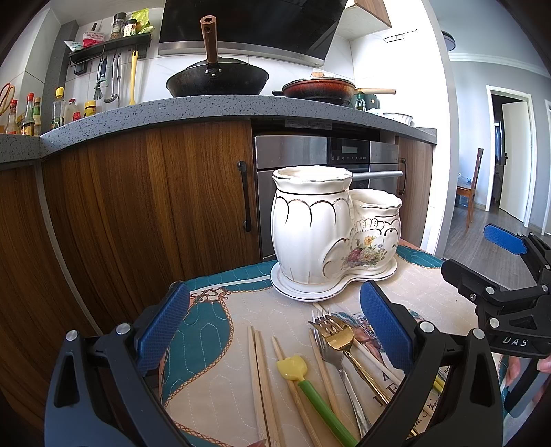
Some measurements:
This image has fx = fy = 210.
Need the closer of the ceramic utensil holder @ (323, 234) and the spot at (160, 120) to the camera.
ceramic utensil holder @ (323, 234)
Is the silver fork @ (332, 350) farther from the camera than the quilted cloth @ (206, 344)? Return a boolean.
false
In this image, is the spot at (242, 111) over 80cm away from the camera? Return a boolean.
false
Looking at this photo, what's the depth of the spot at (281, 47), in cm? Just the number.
80.0
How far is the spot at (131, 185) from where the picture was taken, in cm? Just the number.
32.6
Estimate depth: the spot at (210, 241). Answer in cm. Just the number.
43.8
